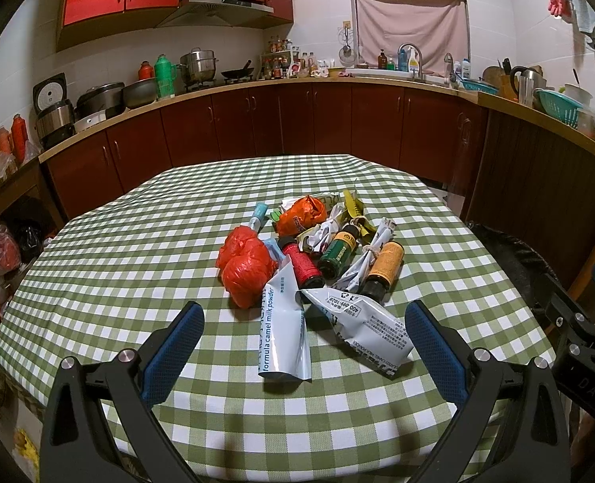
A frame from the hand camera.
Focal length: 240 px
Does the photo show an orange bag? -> yes
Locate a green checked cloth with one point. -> (106, 281)
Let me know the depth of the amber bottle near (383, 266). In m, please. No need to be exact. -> 0.21
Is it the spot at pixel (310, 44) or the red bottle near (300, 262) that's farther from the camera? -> spot at pixel (310, 44)
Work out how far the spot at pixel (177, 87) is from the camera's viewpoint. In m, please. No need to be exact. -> 1.36
